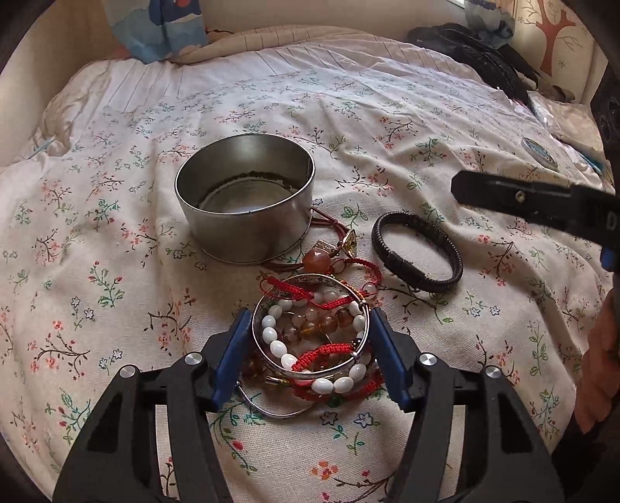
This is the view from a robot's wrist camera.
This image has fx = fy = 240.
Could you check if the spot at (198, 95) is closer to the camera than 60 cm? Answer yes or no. yes
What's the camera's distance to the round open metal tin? approximately 19.5 cm
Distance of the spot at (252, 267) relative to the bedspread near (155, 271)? approximately 8.4 cm
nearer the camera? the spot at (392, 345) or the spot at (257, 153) the spot at (392, 345)
